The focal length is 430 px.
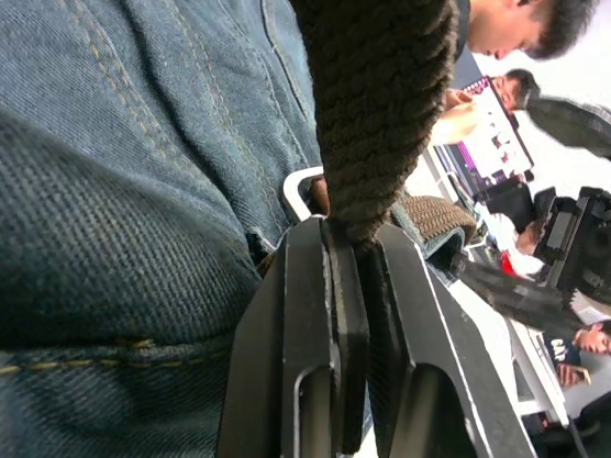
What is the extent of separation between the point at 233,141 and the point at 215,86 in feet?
0.077

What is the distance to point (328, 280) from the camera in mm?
69

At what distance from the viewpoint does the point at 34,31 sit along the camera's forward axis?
0.093 meters

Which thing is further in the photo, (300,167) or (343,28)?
(300,167)

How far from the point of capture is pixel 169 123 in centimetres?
11.7

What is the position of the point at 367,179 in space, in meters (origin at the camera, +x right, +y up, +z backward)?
(0.010, 0.008, -0.073)

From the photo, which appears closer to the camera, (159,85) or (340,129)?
(340,129)

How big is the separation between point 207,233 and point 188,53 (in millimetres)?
74

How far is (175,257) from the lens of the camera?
0.260ft

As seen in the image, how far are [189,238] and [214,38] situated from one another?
10.2 centimetres

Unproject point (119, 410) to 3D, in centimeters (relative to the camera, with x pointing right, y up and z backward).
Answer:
(-3.1, -3.0, -7.3)

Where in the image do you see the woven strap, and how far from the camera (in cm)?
(385,63), 6.2 cm

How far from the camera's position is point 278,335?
2.46 inches

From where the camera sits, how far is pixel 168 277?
0.252 feet

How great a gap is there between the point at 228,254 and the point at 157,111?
0.048 m

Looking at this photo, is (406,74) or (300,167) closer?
(406,74)

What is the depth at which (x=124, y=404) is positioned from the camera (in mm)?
74

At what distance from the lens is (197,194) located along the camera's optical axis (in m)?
0.108
